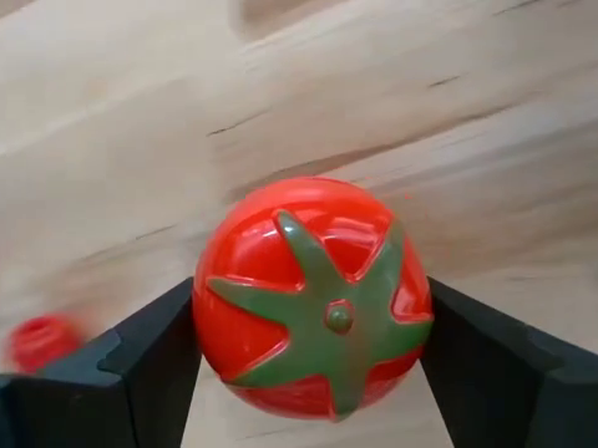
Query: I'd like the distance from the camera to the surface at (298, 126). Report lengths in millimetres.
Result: 129 millimeters
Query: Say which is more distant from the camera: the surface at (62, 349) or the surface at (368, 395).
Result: The surface at (62, 349)
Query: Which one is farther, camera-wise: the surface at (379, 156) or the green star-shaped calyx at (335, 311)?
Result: The surface at (379, 156)
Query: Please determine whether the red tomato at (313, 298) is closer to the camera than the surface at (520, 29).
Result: Yes
